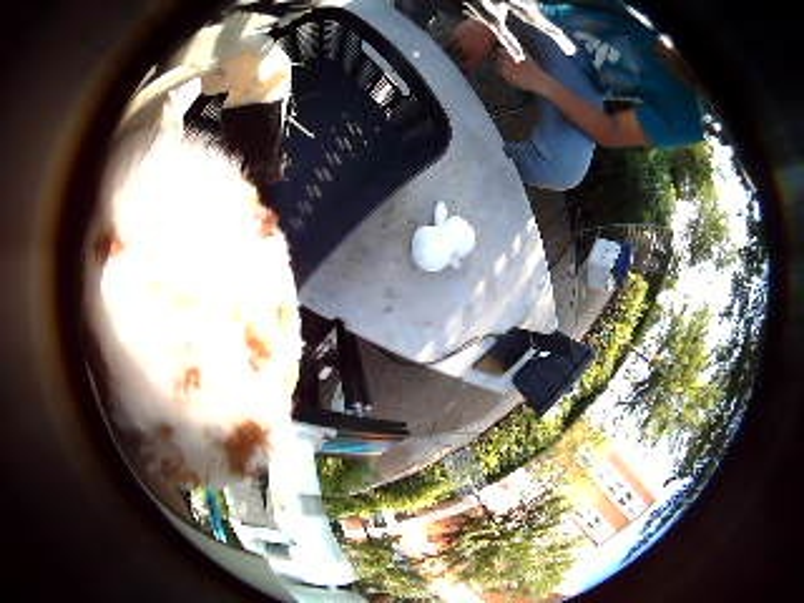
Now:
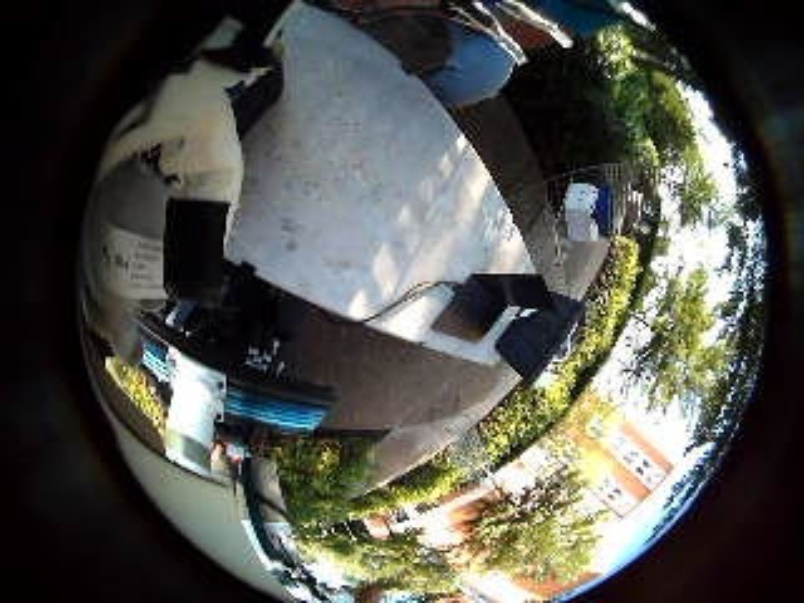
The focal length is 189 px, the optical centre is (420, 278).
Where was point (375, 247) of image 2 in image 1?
[452, 312]
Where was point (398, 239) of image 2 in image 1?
[470, 306]
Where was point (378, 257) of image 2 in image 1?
[452, 319]
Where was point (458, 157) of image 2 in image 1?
[526, 236]
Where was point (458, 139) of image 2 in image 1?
[530, 219]
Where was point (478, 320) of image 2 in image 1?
[506, 360]
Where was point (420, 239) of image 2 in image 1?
[485, 305]
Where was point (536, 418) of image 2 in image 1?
[529, 441]
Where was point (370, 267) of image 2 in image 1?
[444, 326]
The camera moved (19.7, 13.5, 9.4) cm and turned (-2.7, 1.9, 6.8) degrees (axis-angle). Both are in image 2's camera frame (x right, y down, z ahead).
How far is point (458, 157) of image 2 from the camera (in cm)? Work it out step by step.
In image 1: (526, 236)
Lens distortion: too large to triangulate
Depth ~ 45.2 cm
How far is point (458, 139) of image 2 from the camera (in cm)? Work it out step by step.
In image 1: (530, 219)
Lens distortion: too large to triangulate
Depth ~ 43.0 cm
